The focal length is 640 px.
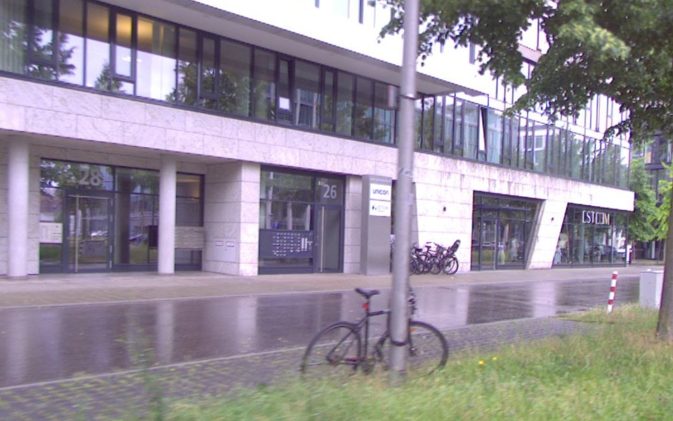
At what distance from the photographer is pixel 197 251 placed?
70.5 ft

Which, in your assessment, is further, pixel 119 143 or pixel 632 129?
pixel 119 143

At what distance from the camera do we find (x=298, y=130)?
21.1 m

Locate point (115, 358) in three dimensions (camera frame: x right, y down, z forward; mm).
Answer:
(-2592, 1678, 7462)

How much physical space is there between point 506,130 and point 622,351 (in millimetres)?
24514

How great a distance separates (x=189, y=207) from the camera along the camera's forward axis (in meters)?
22.0

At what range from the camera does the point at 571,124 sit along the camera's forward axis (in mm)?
34336

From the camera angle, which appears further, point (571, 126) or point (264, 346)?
point (571, 126)

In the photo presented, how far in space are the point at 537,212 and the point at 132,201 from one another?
19.5 meters

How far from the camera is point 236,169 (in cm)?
1999

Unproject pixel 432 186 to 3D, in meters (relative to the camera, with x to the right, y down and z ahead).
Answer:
(3.81, -0.90, 25.84)

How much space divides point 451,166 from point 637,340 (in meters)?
19.3

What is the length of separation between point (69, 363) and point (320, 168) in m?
15.2

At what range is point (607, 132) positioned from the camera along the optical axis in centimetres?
987

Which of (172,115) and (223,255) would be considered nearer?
(172,115)

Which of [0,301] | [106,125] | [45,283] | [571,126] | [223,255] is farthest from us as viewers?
[571,126]

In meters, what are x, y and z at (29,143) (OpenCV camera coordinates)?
(-8.21, -1.71, 17.38)

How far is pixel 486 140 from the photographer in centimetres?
2887

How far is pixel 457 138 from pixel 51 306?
77.3 feet

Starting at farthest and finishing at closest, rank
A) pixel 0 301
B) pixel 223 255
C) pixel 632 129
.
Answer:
1. pixel 223 255
2. pixel 0 301
3. pixel 632 129

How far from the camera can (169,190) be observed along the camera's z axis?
1864cm

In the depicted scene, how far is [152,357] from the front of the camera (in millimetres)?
7617

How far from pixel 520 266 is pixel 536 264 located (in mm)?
1209
